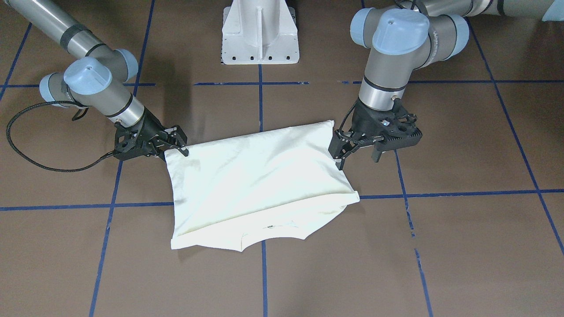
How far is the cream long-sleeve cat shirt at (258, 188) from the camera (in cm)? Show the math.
Edges: (172, 203), (344, 173)
Actual size ≈ 47.9 cm
Size in the image = sqrt((344 - 172)^2 + (203 - 173)^2) = 175 px
Focal length ≈ 300 px
Distance = focal length * actual size / size in the image = 300 * 47.9 / 175 = 82.1 cm
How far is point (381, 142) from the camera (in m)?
0.513
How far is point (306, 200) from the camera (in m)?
0.814
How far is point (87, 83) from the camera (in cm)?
58.5
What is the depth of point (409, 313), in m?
0.725
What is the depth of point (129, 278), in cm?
73.7
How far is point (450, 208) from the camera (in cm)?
84.8
